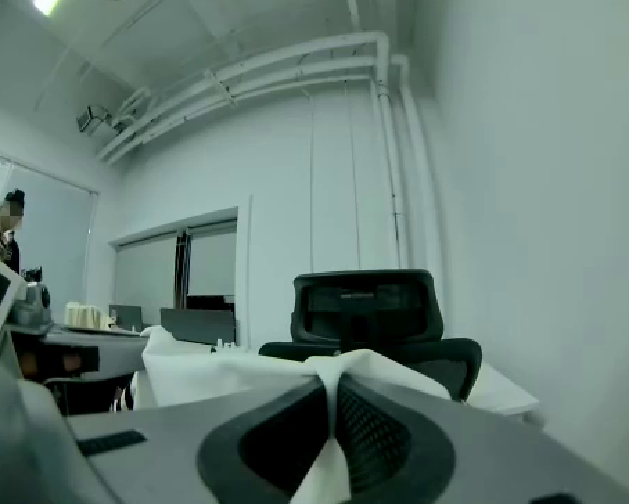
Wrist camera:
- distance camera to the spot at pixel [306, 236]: 1.38 m
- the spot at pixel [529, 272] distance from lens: 0.56 m
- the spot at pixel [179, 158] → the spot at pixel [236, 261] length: 1.43 m
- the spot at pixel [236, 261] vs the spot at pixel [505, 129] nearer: The spot at pixel [505, 129]
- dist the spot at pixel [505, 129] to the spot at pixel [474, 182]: 0.38 m
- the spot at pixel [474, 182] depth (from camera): 0.97 m
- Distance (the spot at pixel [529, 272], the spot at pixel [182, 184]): 2.54 m
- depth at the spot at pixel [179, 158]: 1.95 m
